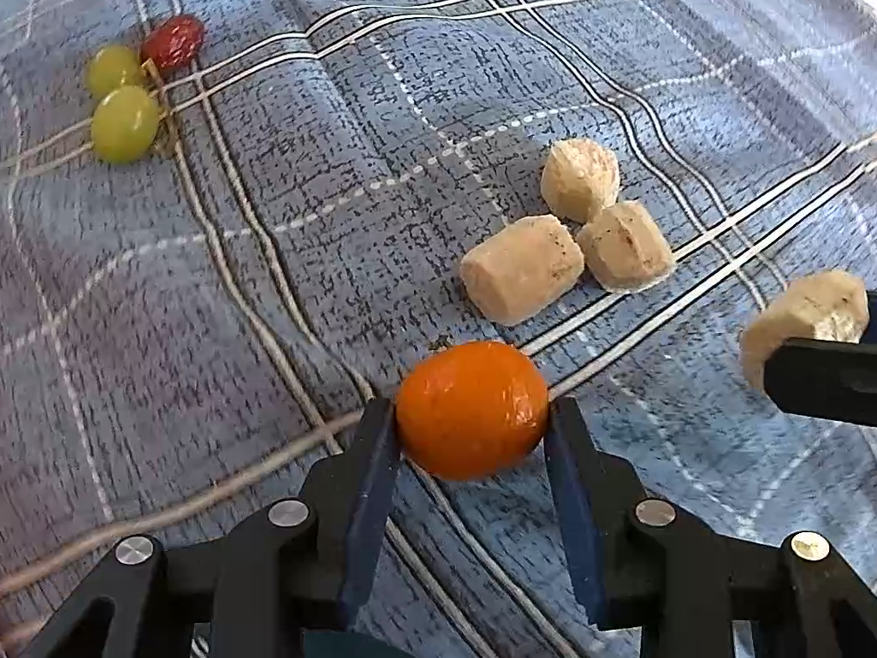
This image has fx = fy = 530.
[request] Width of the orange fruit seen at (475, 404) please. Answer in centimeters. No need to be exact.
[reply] 3
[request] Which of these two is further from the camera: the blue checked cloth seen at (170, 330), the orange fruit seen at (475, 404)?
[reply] blue checked cloth
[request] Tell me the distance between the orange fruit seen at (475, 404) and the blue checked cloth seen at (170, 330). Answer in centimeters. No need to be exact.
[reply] 9
